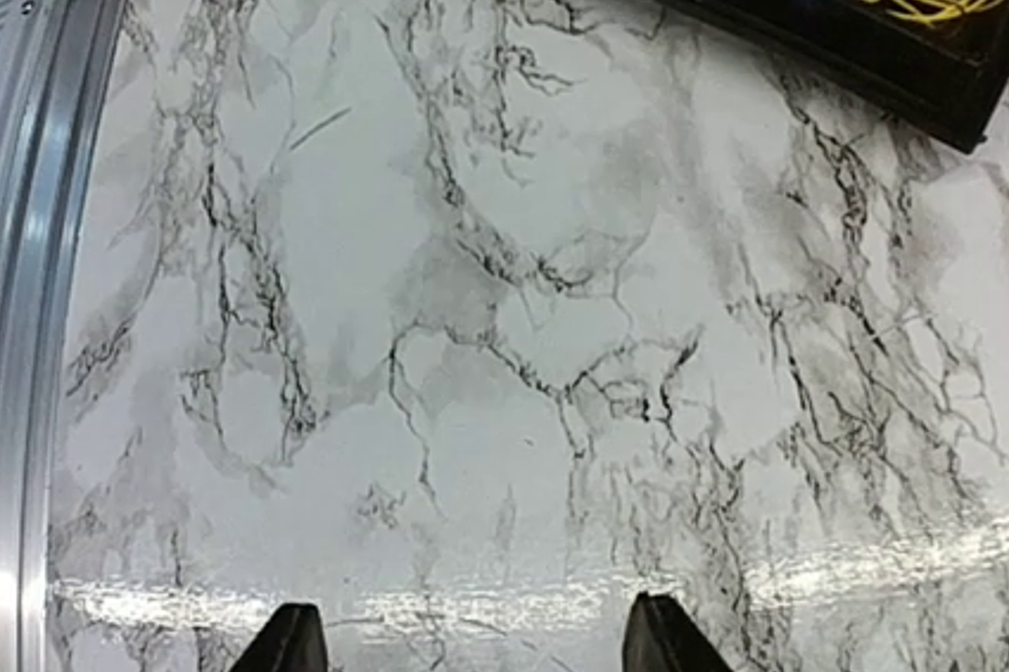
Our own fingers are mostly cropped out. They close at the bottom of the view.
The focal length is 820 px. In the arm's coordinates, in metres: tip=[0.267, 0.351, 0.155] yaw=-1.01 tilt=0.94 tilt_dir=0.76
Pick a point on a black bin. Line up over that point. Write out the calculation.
Black bin: pixel (941, 77)
Spot straight below the gripper: (604, 616)
Gap right in the picture ≈ 0.118 m
Gap up in the picture ≈ 0.137 m
Picture right, in the arm's axes = (cos(yaw), sin(yaw)) = (cos(-1.01), sin(-1.01)) = (0.532, -0.847)
Picture up, in the arm's axes = (-sin(yaw), cos(yaw)) = (0.847, 0.532)
Move = gap right * picture right + gap up * picture up = 0.118 * (0.532, -0.847) + 0.137 * (0.847, 0.532) = (0.179, -0.027) m
New position = tip + move = (0.267, 0.351) + (0.179, -0.027) = (0.446, 0.324) m
Length of the move = sqrt(0.179^2 + (-0.027)^2) = 0.181 m
Already lined up (within 0.02 m)? 0.181 >= 0.02, so no
